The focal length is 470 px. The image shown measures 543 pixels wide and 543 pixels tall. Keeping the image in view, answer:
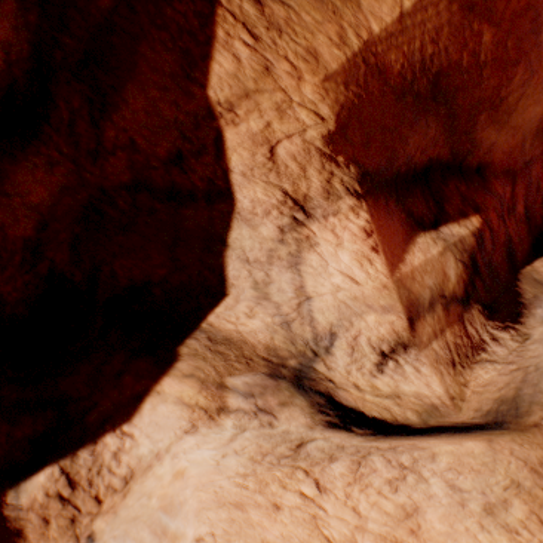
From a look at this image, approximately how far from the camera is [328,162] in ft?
8.30

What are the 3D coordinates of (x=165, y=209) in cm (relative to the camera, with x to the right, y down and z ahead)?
(-59, -37, 284)

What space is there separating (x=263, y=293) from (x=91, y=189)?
120 centimetres

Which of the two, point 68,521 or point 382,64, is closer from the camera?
point 68,521

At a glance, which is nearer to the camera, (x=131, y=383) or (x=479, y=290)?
(x=131, y=383)

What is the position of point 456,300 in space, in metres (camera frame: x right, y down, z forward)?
(1.10, 0.17, 2.72)

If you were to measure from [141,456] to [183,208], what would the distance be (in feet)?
4.11

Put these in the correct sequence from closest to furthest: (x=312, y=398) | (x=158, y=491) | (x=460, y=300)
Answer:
(x=158, y=491), (x=312, y=398), (x=460, y=300)

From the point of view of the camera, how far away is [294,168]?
2590 mm

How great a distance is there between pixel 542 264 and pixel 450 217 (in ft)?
3.19

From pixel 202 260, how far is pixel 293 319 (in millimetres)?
607

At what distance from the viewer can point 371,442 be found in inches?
87.9

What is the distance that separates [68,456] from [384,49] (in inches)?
102

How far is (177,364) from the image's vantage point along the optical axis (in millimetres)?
2524

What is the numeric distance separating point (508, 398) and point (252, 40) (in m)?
2.29

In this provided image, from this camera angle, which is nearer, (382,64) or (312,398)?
(312,398)

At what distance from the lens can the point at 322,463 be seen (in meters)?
2.09

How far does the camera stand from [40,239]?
2934mm

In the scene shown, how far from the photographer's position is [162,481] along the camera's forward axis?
2247mm

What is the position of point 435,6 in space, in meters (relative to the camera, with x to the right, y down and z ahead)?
(1.02, -1.67, 2.67)

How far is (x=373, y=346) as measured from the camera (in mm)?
2496

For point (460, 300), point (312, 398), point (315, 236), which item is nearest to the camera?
point (312, 398)

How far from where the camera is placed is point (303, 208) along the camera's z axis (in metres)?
2.59
